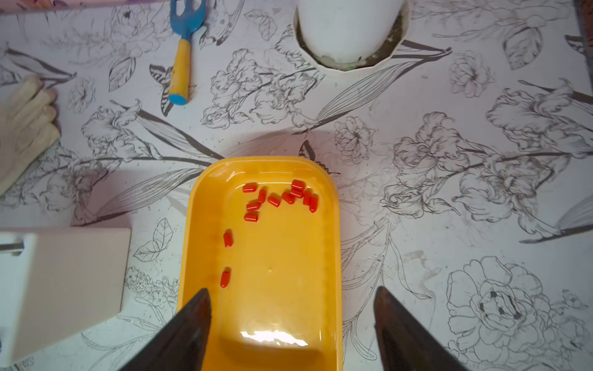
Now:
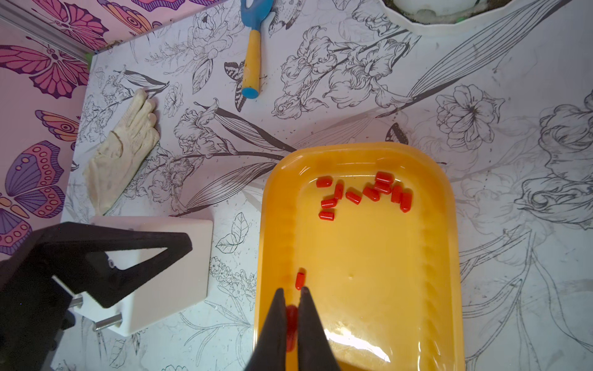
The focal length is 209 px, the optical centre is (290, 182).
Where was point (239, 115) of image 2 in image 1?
[165, 120]
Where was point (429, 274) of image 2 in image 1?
[327, 258]
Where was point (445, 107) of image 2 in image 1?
[340, 131]
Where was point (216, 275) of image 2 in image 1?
[132, 286]
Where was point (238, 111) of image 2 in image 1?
[164, 116]
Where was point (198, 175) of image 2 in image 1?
[112, 179]
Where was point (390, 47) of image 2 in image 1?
[304, 79]
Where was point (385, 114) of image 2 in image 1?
[299, 133]
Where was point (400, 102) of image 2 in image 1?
[310, 124]
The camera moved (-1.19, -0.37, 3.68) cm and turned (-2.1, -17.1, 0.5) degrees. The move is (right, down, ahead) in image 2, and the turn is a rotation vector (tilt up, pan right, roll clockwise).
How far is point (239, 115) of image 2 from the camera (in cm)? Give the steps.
Same point in image 1: (165, 120)
Lens distortion: small
Without the rotation = (165, 120) rotated by (2.1, 17.1, -0.5) degrees = (237, 120)
Shift in y = 120 - 115 = 5 px, too small to triangulate
Depth ≈ 33.4 cm
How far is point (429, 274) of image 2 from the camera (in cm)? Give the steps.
Same point in image 1: (327, 258)
Lens distortion: small
Without the rotation = (327, 258) rotated by (2.1, 17.1, -0.5) degrees = (397, 256)
Shift in x = 397 - 429 = -32 px
Pixels from centre = 397 - 290 = 107 px
Depth = (focal length * move right - pixels from centre * move ahead) / shift = (209 * (-1.19) - 107 * 3.68) / (-32) = (-248.71 - 393.76) / (-32) = -642.47 / (-32) = 20.1 cm
